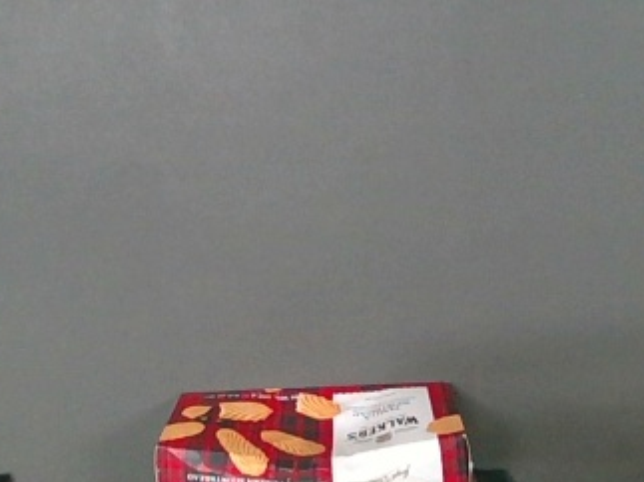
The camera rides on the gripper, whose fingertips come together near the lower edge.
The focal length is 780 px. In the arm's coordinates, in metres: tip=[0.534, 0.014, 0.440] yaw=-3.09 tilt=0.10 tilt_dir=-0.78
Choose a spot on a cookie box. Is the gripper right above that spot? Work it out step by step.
Cookie box: pixel (314, 443)
Going straight down, the gripper lands at: (315, 247)
Error right in the image ≈ 0.000 m
Error up in the image ≈ -0.128 m
Image right, in the arm's axes = (cos(yaw), sin(yaw)) = (cos(-3.09), sin(-3.09)) = (-0.999, -0.052)
Image up, in the arm's axes = (-sin(yaw), cos(yaw)) = (0.052, -0.999)
Move = error right * image right + error up * image up = 0.000 * (-0.999, -0.052) + (-0.128) * (0.052, -0.999) = (-0.007, 0.128) m
Target = tip + move = (0.534, 0.014) + (-0.007, 0.128) = (0.527, 0.142) m
Distance to move = sqrt((-0.007)^2 + 0.128^2) = 0.128 m
Lined up (within 0.02 m)? 0.128 >= 0.02, so no
